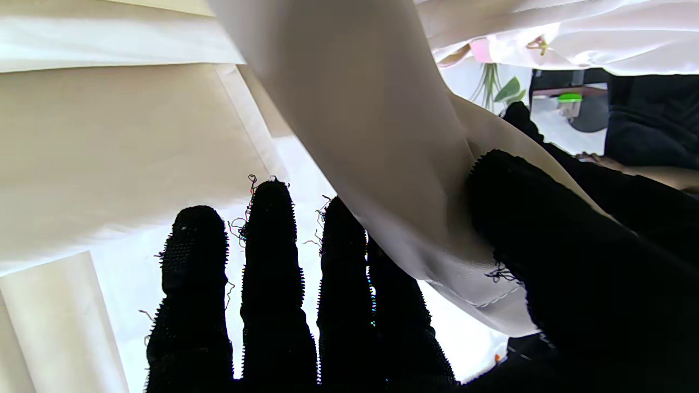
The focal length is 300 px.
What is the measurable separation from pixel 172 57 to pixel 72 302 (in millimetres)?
337

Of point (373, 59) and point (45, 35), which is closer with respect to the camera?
point (373, 59)

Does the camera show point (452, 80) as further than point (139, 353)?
Yes

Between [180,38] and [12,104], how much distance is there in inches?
8.04

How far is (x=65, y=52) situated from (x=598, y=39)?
0.676m

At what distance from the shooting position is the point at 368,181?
8.6 centimetres

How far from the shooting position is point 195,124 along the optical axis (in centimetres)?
42.5

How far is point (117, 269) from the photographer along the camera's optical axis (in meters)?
0.381

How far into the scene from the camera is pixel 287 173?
517 mm

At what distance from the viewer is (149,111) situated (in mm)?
396

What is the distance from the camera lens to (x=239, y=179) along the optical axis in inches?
18.18

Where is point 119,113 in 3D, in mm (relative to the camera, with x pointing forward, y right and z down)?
(378, -297, -107)

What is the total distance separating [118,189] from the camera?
14.84 inches

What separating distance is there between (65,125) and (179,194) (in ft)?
0.486

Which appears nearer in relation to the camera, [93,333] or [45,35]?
[45,35]

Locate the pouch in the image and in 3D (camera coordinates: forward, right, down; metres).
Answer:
(371, 135), at (0.085, 0.006, -0.017)

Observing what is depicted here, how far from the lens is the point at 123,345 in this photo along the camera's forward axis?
38.9 centimetres

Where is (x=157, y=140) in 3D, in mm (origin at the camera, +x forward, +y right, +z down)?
(401, -260, -76)
